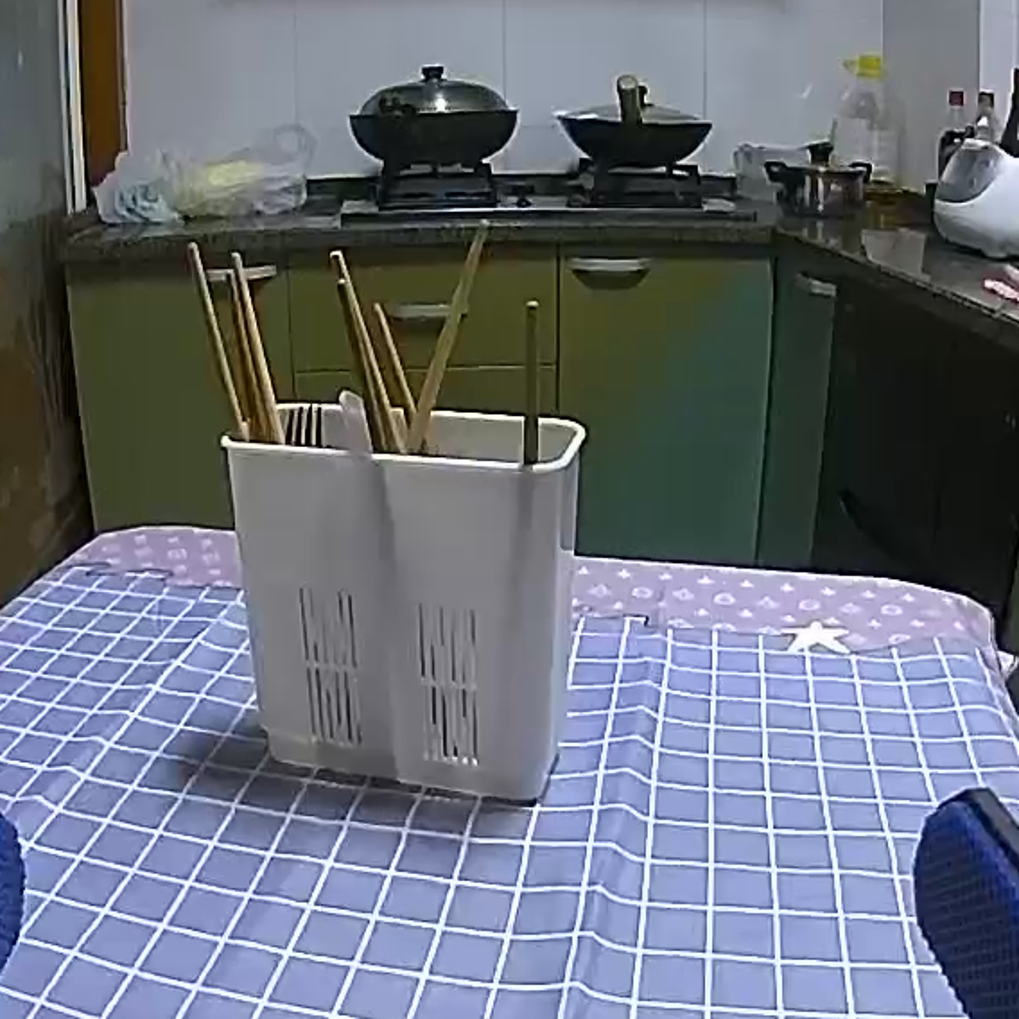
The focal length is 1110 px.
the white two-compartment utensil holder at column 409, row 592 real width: 141mm
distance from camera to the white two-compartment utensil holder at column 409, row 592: 448mm
